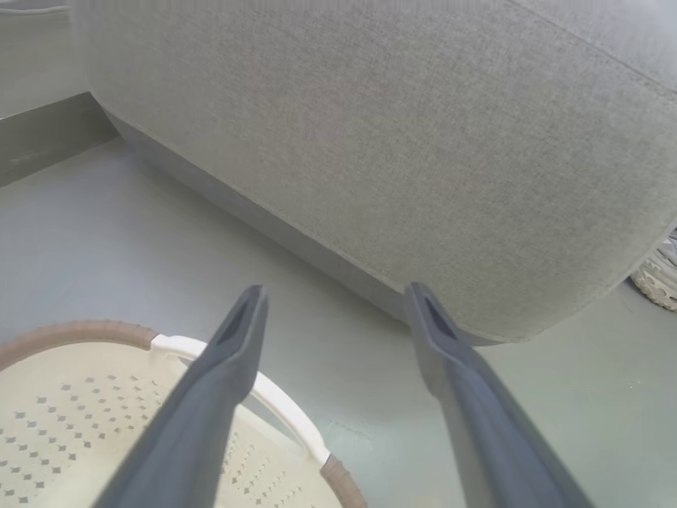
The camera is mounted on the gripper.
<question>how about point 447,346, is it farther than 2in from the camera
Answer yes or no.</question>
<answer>Yes.</answer>
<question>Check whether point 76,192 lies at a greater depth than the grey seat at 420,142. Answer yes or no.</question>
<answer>Yes.</answer>
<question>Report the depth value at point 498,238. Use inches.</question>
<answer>9.7in.</answer>
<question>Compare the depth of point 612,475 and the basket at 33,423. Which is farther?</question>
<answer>Point 612,475.</answer>
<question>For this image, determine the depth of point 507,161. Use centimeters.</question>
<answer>22.0cm.</answer>
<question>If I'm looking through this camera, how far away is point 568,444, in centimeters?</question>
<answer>39.3cm.</answer>
